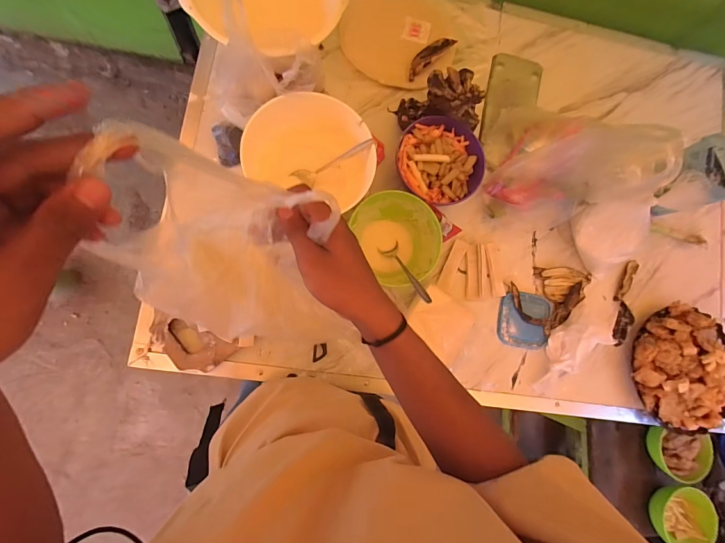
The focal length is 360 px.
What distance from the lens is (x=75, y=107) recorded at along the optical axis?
145mm

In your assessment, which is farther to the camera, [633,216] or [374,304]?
[633,216]

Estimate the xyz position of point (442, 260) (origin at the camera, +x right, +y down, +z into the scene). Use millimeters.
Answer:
(144, -20, 653)

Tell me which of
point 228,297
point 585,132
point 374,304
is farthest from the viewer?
point 585,132

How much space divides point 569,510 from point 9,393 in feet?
4.71

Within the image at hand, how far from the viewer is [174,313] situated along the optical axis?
0.981ft

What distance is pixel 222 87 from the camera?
0.57 metres

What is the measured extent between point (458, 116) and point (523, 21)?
1.099 feet

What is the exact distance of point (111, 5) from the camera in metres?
1.06

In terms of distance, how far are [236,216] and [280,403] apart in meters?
0.28

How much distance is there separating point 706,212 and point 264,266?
897 mm

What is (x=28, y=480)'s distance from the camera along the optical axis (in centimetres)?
22.9

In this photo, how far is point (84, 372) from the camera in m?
1.18

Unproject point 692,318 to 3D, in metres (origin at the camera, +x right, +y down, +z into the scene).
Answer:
(0.601, 0.086, 0.664)

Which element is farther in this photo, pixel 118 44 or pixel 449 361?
pixel 118 44

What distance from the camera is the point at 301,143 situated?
57.6 cm

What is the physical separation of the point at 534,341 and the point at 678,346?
23.8 centimetres

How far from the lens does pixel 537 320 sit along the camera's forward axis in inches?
25.68

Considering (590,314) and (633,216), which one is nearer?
(633,216)

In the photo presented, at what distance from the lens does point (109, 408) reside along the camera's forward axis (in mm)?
1190

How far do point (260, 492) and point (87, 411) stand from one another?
1201 mm

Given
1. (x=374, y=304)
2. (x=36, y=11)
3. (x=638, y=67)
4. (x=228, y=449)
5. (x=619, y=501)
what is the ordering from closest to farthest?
(x=374, y=304)
(x=228, y=449)
(x=638, y=67)
(x=619, y=501)
(x=36, y=11)

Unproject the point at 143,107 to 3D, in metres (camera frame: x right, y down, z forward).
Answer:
(-0.812, -0.608, 1.352)
